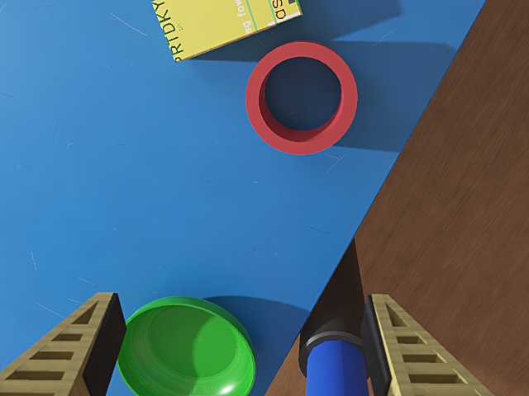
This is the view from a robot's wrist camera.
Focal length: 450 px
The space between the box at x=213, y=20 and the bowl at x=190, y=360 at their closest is 256 millimeters.
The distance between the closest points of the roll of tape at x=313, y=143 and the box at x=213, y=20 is 18 millimeters.
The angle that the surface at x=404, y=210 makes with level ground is 0 deg.
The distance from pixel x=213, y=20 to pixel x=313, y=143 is 141 millimeters.
